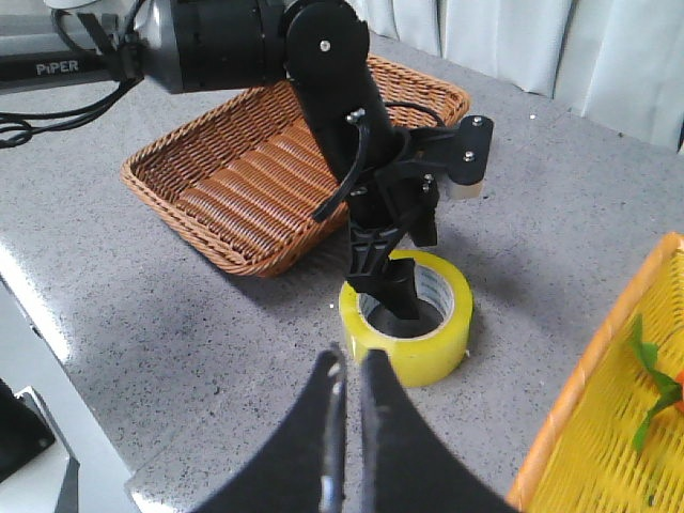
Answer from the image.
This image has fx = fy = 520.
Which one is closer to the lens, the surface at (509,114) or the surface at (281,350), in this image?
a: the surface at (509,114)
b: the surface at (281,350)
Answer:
b
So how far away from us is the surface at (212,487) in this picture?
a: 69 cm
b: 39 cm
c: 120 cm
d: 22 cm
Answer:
b
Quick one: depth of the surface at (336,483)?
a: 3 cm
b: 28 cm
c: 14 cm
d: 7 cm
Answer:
d
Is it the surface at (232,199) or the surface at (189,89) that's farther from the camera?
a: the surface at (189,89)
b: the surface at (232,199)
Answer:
b
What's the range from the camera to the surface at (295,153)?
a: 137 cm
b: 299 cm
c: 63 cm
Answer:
c
